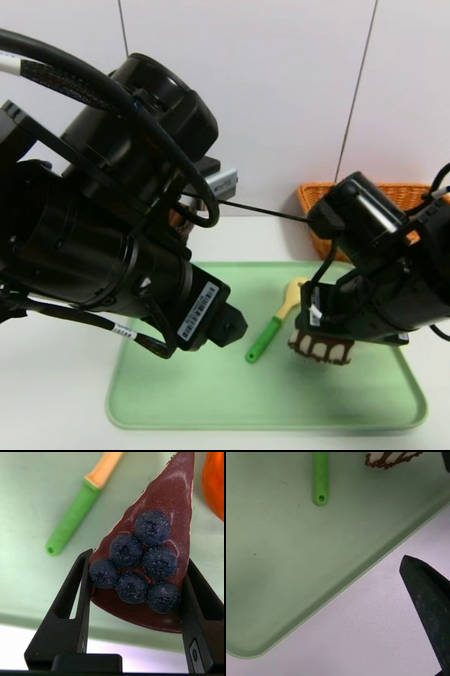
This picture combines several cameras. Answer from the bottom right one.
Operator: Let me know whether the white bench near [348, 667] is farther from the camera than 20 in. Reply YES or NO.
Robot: NO
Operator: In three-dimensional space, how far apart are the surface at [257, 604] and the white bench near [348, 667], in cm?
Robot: Around 12.1 cm
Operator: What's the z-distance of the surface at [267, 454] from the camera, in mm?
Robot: Around 263 mm
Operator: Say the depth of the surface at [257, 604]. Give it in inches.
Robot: Around 10.5 in
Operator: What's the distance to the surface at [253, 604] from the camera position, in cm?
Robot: Around 26.5 cm
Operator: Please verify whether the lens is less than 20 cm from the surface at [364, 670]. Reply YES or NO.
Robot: NO
